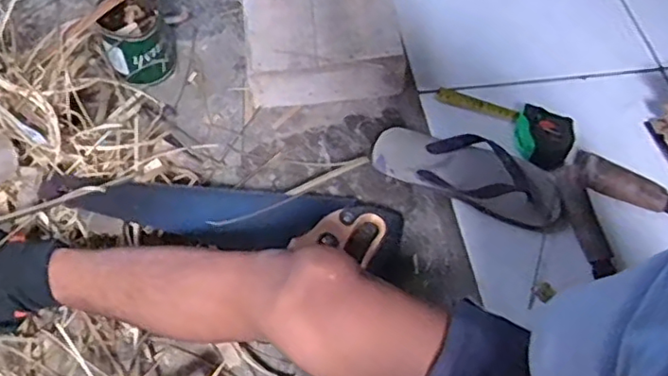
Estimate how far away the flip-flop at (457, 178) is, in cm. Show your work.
Edge pixels: (378, 134), (561, 206)
True span ≈ 26.7 cm
Span in the image = √((561 - 378)² + (206 - 134)²) = 197 px
Focal length ≈ 600 px
Depth = focal length × true span / span in the image = 600 × 26.7 / 197 = 81.3 cm
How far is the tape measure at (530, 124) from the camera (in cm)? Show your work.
Edge pixels: (438, 89), (566, 159)
True span ≈ 21.1 cm
Span in the image = √((566 - 438)² + (159 - 89)²) = 146 px
Depth = focal length × true span / span in the image = 600 × 21.1 / 146 = 86.7 cm
